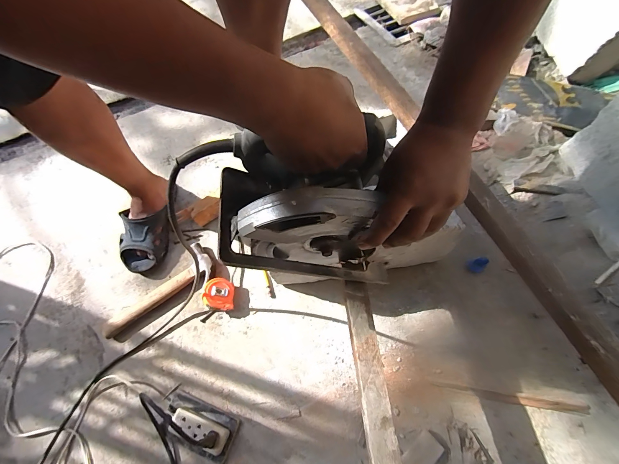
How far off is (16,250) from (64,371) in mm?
370

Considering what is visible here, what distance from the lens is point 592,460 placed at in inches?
21.12

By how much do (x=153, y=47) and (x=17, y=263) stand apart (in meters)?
0.899

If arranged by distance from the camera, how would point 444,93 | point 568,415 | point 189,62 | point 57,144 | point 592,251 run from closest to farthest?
1. point 189,62
2. point 444,93
3. point 57,144
4. point 568,415
5. point 592,251

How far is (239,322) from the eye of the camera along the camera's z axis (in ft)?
2.225

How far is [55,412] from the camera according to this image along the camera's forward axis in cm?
61.3

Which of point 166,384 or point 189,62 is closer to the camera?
point 189,62

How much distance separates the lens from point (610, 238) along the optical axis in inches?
24.41

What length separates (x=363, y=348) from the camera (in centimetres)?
41.6

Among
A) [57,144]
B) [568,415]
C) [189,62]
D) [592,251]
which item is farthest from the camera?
[592,251]

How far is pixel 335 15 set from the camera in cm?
72.6

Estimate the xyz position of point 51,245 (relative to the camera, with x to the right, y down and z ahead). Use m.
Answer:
(-0.686, 0.035, 0.779)

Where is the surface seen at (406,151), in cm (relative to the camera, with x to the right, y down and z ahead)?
(10.1, -8.4, 30.5)

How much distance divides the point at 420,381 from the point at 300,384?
9.79 inches

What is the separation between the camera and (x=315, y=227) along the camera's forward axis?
1.030 ft

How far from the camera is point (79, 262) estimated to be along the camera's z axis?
757 millimetres

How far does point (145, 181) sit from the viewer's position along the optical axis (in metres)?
0.719

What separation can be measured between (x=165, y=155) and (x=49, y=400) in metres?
0.669

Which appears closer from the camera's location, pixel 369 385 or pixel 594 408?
pixel 369 385

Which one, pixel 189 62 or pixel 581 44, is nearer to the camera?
pixel 189 62

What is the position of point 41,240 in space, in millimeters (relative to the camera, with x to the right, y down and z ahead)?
(-717, 23, 784)

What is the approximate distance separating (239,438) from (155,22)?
67.4 centimetres

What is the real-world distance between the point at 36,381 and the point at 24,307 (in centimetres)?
18.0
